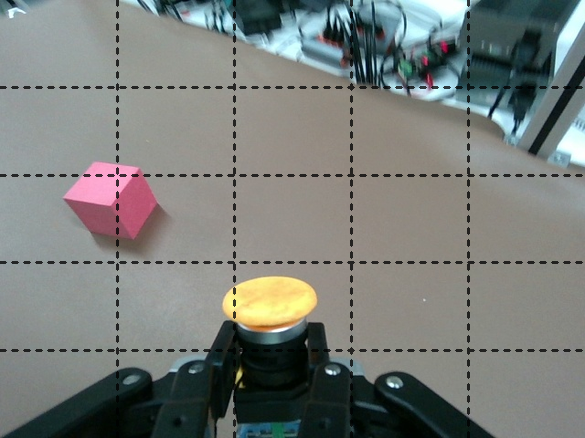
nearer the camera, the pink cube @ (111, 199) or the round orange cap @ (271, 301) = the round orange cap
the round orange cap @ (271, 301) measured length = 37 mm
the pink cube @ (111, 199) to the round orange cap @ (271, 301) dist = 292 mm
